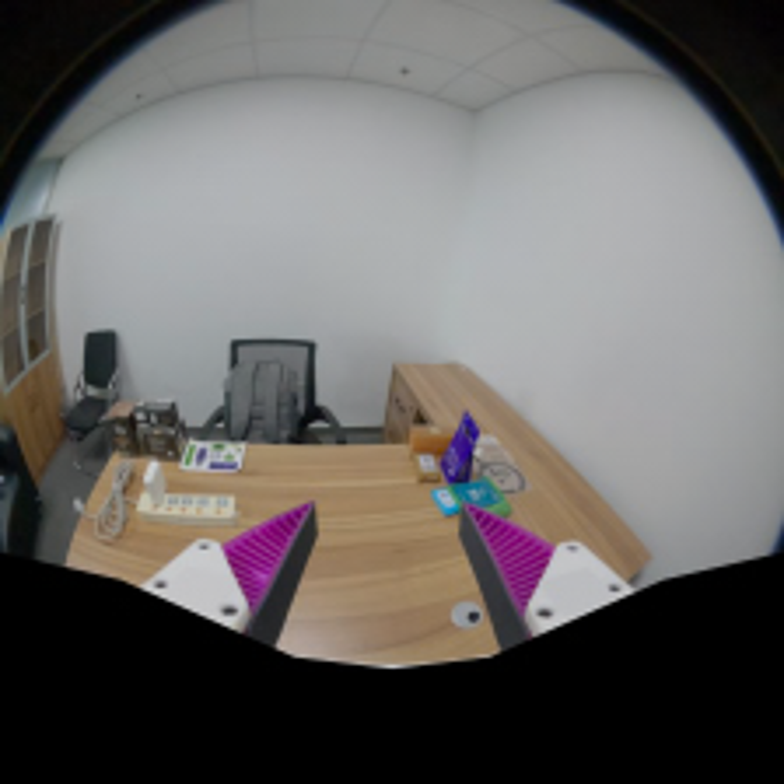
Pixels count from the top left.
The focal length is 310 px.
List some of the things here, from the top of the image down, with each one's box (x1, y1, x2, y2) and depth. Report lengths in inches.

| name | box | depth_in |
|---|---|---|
| black office chair | [203, 340, 346, 444] | 53.5 |
| gray backpack | [224, 360, 298, 444] | 46.5 |
| wooden cabinet | [385, 368, 430, 444] | 58.5 |
| black box | [133, 399, 178, 427] | 24.9 |
| purple box | [441, 413, 480, 483] | 32.5 |
| white and green booklet | [178, 441, 245, 472] | 29.2 |
| small cardboard box | [413, 452, 441, 483] | 33.8 |
| white charger | [144, 462, 164, 508] | 19.9 |
| white power strip | [136, 494, 238, 525] | 20.9 |

